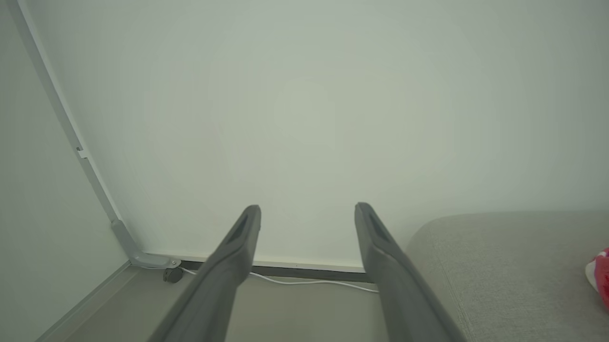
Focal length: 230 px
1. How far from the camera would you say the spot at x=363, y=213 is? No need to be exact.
About 99mm.
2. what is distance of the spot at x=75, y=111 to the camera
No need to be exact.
About 682mm.
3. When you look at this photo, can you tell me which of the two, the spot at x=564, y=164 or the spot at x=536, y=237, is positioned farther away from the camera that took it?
The spot at x=564, y=164.
